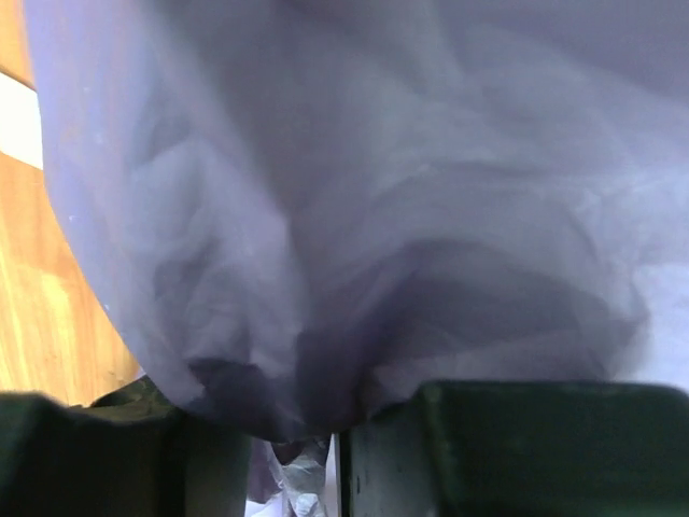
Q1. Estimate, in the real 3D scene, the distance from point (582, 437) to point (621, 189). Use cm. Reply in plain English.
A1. Best guess: 12.2 cm.

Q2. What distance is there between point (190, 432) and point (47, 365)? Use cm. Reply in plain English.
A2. 23.4 cm

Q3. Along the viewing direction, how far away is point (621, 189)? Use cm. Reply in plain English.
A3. I'd say 13.3 cm.

